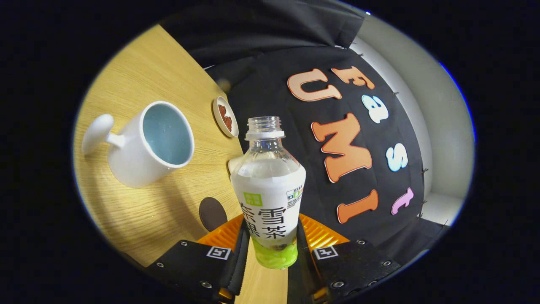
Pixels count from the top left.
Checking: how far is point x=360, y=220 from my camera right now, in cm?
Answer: 61.4 centimeters from the camera.
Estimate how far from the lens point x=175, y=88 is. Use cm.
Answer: Somewhere near 23.1 centimeters.
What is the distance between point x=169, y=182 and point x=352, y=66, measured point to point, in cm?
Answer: It's about 132.1 centimeters.
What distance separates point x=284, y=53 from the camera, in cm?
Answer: I'd say 73.1 centimeters.
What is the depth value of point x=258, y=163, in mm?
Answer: Maybe 90 millimeters.
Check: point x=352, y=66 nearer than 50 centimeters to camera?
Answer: No.
